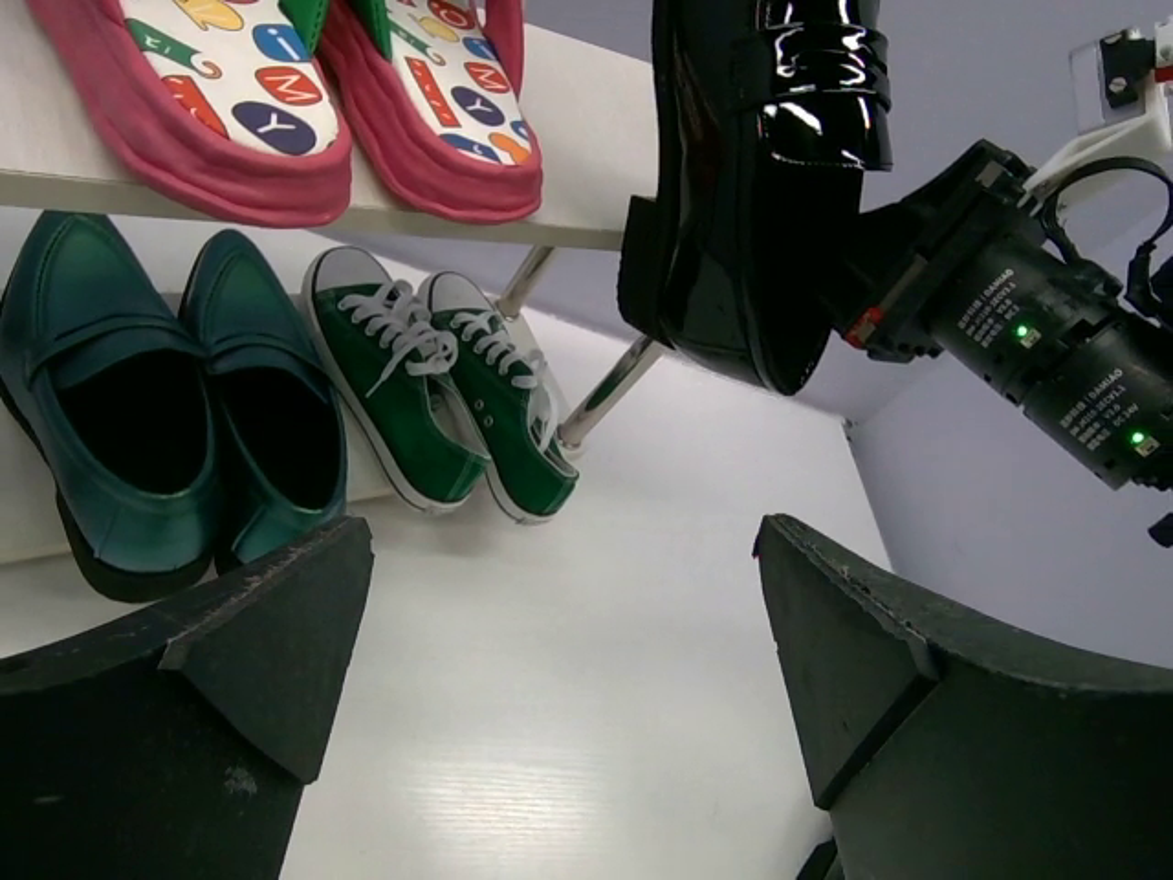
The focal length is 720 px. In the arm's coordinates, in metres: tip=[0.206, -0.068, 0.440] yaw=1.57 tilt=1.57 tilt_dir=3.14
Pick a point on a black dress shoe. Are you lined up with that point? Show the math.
Black dress shoe: pixel (772, 87)
Where the gripper would land if lowered straight down: (232, 857)
Error right in the image ≈ 0.075 m
Error up in the image ≈ 0.221 m
Image right, in the arm's axes = (cos(yaw), sin(yaw)) = (cos(1.57), sin(1.57)) = (0.001, 1.000)
Image up, in the arm's axes = (-sin(yaw), cos(yaw)) = (-1.000, 0.001)
Move = error right * image right + error up * image up = 0.075 * (0.001, 1.000) + 0.221 * (-1.000, 0.001) = (-0.221, 0.075) m
New position = tip + move = (0.206, -0.068) + (-0.221, 0.075) = (-0.015, 0.007) m
Length of the move = sqrt((-0.221)^2 + 0.075^2) = 0.233 m
Lined up (within 0.02 m)? 0.233 >= 0.02, so no
